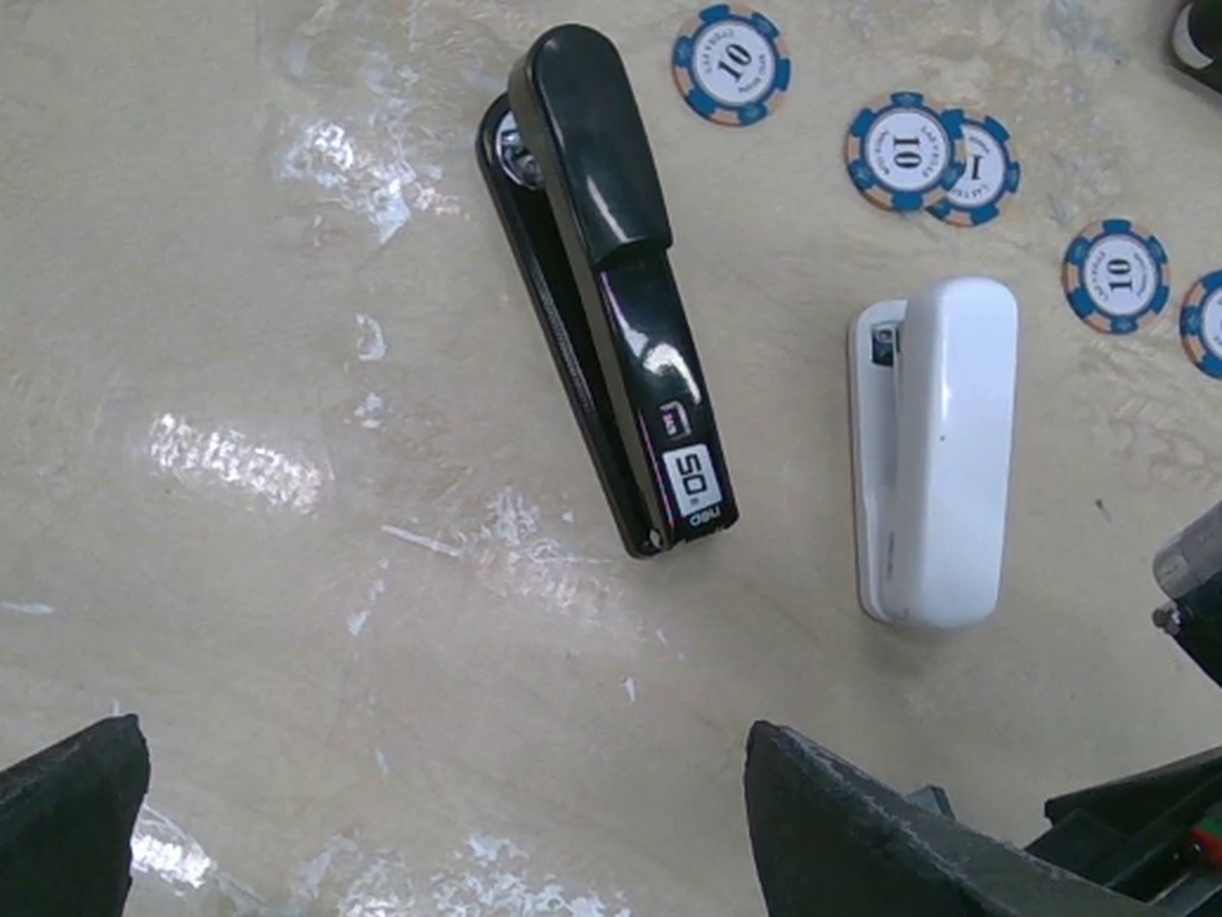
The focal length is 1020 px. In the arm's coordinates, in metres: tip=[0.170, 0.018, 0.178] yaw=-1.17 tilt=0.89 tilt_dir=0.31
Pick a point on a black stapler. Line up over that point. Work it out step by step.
Black stapler: pixel (563, 152)
Going straight down, the gripper lands at: (405, 674)
Error right in the image ≈ 0.038 m
Error up in the image ≈ 0.140 m
Image right, in the arm's axes = (cos(yaw), sin(yaw)) = (cos(-1.17), sin(-1.17)) = (0.390, -0.921)
Image up, in the arm's axes = (-sin(yaw), cos(yaw)) = (0.921, 0.390)
Move = error right × image right + error up × image up = 0.038 × (0.390, -0.921) + 0.140 × (0.921, 0.390) = (0.144, 0.020) m
Target = tip + move = (0.170, 0.018) + (0.144, 0.020) = (0.314, 0.038) m
Length of the move = √(0.144² + 0.020²) = 0.145 m
Lined up already (within 0.02 m)? 0.145 ≥ 0.02, so no
